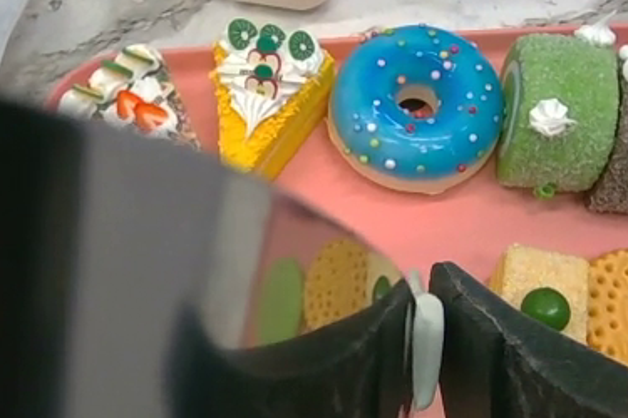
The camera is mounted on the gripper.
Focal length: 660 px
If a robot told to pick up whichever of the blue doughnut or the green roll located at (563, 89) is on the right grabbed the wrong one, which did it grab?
the blue doughnut

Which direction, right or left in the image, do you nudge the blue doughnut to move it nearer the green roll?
right

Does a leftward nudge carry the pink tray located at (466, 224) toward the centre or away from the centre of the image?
toward the centre

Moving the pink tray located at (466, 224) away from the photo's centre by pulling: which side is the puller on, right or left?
right

